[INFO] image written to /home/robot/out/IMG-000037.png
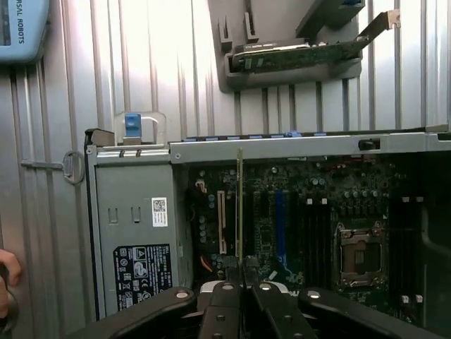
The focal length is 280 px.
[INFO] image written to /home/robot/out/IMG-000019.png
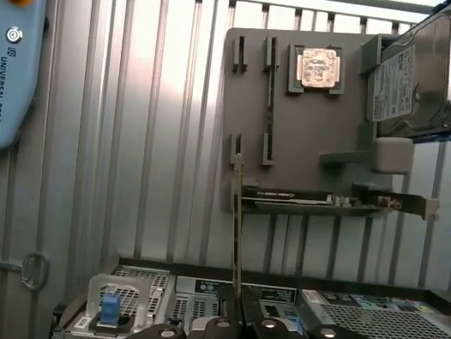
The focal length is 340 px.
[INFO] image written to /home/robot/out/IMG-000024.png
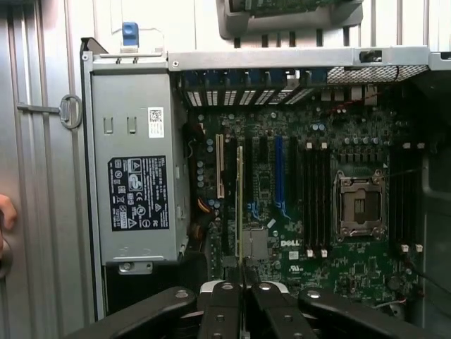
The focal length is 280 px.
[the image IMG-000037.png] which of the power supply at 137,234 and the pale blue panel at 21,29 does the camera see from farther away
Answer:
The pale blue panel
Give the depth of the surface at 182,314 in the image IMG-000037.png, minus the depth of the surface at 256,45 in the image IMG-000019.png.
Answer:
-31 cm
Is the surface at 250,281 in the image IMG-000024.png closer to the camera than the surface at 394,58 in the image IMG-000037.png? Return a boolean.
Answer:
True
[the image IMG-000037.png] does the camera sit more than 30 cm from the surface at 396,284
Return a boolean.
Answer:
True
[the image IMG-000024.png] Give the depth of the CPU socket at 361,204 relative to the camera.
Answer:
About 39 cm
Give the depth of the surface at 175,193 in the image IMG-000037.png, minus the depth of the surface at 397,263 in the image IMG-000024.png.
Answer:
-15 cm
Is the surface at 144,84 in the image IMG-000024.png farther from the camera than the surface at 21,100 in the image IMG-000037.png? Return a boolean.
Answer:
False
